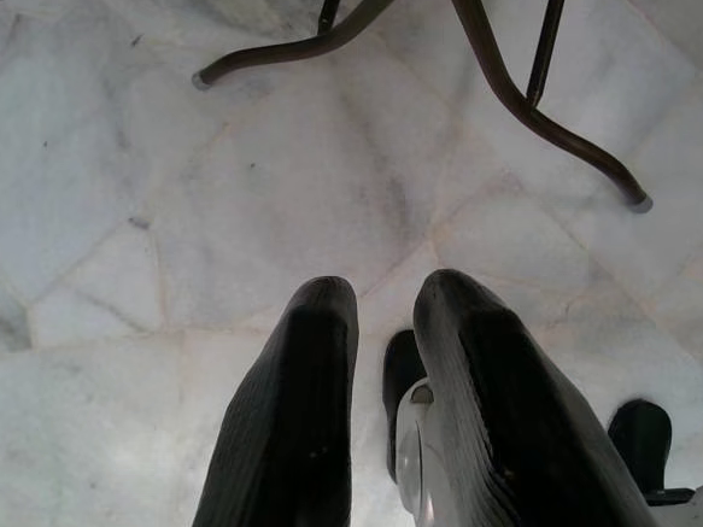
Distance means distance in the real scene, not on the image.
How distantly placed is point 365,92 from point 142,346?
18.27 inches

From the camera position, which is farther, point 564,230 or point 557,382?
point 564,230

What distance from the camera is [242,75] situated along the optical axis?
2.278 feet

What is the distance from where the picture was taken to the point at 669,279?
0.65 metres

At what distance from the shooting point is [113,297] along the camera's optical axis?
2.211ft

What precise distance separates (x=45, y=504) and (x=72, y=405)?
0.13m

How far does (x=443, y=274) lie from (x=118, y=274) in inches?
26.39

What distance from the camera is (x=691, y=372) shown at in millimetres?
633

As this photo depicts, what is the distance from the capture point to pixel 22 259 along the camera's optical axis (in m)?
0.69

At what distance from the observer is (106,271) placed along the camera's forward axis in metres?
0.68

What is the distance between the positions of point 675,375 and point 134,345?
71.3 centimetres

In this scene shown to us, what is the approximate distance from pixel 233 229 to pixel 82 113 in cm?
28.5

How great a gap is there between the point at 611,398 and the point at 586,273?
164 millimetres

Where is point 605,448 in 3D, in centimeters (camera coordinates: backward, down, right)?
(-6.6, 2.5, 3.4)

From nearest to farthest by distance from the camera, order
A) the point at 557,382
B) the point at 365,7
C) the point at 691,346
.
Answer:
the point at 557,382
the point at 365,7
the point at 691,346

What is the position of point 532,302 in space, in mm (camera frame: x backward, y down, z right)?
(-653, 51, 240)

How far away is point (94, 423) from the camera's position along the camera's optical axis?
0.66 m

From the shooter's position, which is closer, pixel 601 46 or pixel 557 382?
pixel 557 382

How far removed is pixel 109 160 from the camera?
694mm

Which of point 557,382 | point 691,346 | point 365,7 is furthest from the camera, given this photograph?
point 691,346

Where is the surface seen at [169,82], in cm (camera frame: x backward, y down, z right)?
(-70.0, -26.0, -26.1)

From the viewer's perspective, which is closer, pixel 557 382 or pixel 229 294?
pixel 557 382

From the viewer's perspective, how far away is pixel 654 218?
656 millimetres
